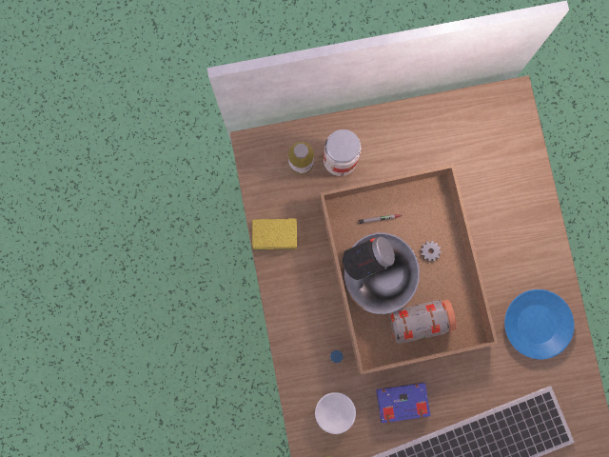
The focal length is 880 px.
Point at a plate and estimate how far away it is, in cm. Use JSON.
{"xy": [539, 324], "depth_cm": 195.7}
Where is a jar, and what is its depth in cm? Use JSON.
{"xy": [422, 321], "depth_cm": 188.4}
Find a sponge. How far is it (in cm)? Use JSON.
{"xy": [274, 233], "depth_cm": 194.7}
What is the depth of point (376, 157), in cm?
201.2
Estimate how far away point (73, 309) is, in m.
2.773
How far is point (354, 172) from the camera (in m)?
2.007
